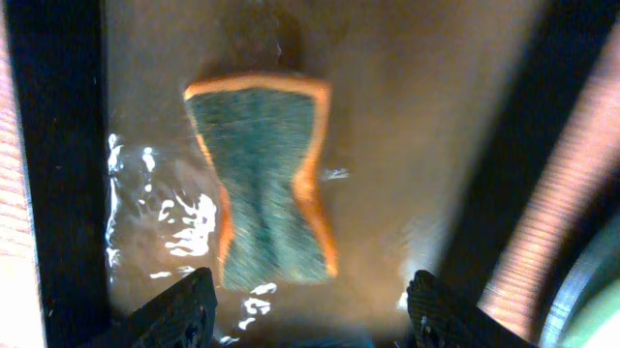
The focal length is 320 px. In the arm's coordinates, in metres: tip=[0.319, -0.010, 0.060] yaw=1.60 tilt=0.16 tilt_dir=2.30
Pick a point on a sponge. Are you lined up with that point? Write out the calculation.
Sponge: pixel (257, 112)
Spot straight below the gripper: (297, 218)
Error right in the image ~ -0.015 m
Error up in the image ~ 0.045 m
Image right, in the arm's axes = (cos(yaw), sin(yaw)) = (cos(1.60), sin(1.60)) = (-0.029, 1.000)
Image up, in the arm's axes = (-sin(yaw), cos(yaw)) = (-1.000, -0.029)
Move = error right * image right + error up * image up = -0.015 * (-0.029, 1.000) + 0.045 * (-1.000, -0.029) = (-0.045, -0.016) m
Target = tip + move = (0.319, -0.010) + (-0.045, -0.016) = (0.274, -0.026) m
Distance to move = sqrt((-0.045)**2 + (-0.016)**2) = 0.048 m
Lined up (within 0.02 m)? 0.048 >= 0.02, so no
